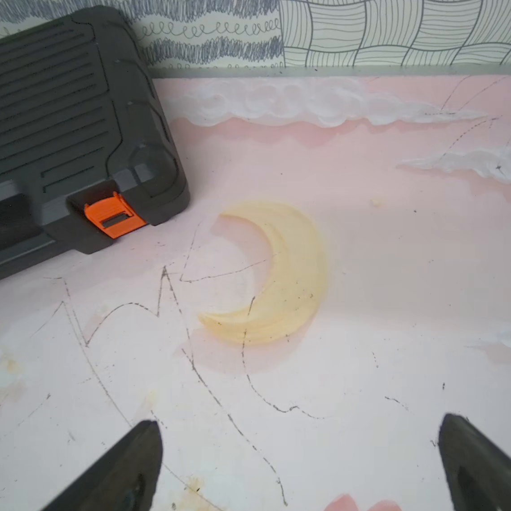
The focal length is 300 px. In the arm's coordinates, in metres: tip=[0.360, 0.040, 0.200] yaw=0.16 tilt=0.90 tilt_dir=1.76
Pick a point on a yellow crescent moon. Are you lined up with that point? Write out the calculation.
Yellow crescent moon: at (281, 270)
Where the gripper would land, going straight down: (306, 423)
Gap right in the picture ≈ -0.025 m
Gap up in the picture ≈ 0.133 m
Picture right, in the arm's axes = (cos(yaw), sin(yaw)) = (cos(0.16), sin(0.16)) = (0.987, 0.159)
Picture up, in the arm's axes = (-sin(yaw), cos(yaw)) = (-0.159, 0.987)
Move = gap right × picture right + gap up × picture up = -0.025 × (0.987, 0.159) + 0.133 × (-0.159, 0.987) = (-0.046, 0.127) m
New position = tip + move = (0.360, 0.040) + (-0.046, 0.127) = (0.314, 0.167) m
Distance to move = √((-0.046)² + 0.127²) = 0.135 m
Lined up (within 0.02 m)? 0.135 ≥ 0.02, so no
